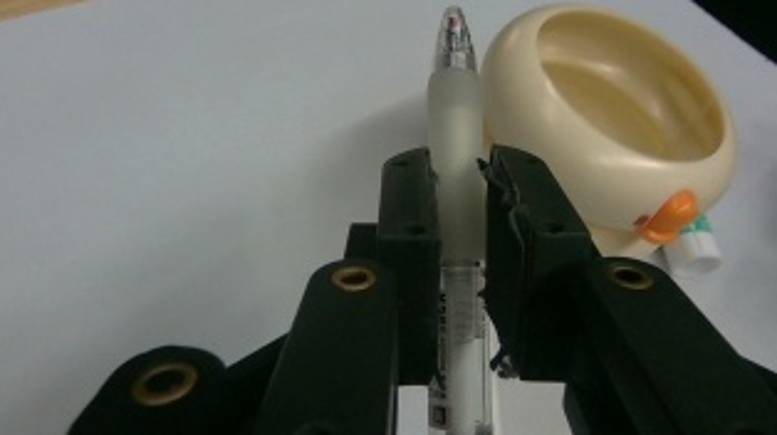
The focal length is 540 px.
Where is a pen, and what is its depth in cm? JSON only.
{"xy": [461, 418], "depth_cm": 8.0}
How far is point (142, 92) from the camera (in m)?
0.252
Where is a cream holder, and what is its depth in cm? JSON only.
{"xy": [602, 102], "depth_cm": 24.9}
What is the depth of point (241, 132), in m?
0.255
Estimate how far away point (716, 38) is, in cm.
45.2
